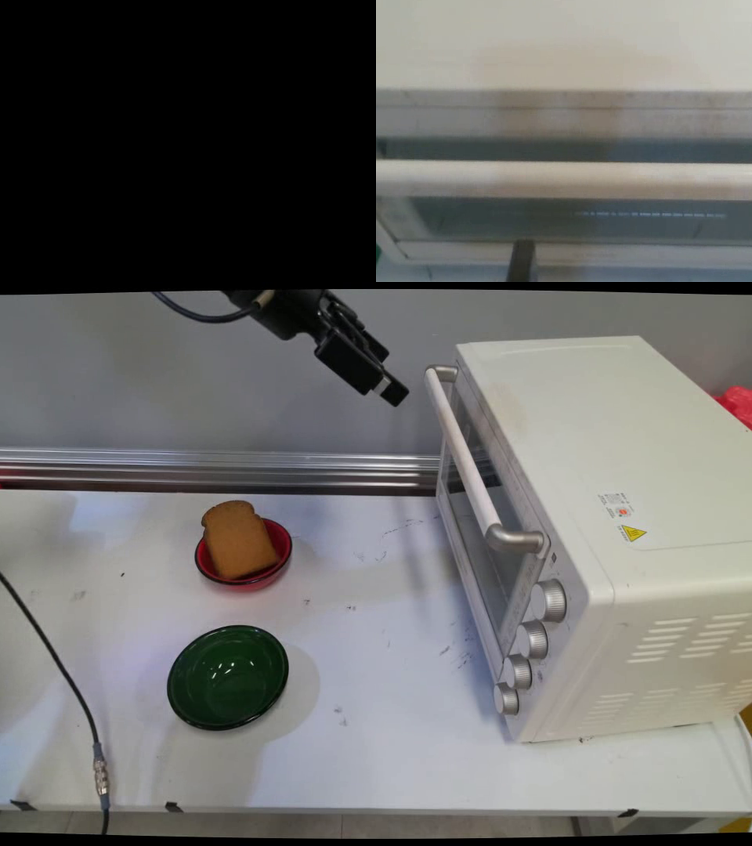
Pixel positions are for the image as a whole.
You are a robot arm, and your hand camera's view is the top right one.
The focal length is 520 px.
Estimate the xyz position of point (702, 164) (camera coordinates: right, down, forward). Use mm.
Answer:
(81, 14, 311)

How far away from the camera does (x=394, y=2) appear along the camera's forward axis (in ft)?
1.185

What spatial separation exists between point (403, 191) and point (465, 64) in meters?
0.087

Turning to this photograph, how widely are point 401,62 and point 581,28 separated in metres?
0.116

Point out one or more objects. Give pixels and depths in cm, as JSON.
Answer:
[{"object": "oven handle", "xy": [572, 178], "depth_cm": 30.7}]

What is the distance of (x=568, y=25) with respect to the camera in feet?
1.137

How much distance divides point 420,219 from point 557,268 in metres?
0.163

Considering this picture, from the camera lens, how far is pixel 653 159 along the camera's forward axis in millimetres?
369

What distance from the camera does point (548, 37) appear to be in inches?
13.45

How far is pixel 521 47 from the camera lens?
0.337 metres

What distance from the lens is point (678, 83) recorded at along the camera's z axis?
318 millimetres

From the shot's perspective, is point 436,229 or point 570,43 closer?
point 570,43

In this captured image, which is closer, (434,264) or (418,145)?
(418,145)

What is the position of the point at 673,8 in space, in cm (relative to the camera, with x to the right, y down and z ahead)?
(7.2, -8.7, 35.3)

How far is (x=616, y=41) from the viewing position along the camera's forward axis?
33.8 centimetres

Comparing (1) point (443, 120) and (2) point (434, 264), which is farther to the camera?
(2) point (434, 264)

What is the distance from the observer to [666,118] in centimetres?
33.4

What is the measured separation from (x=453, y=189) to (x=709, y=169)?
0.491ft
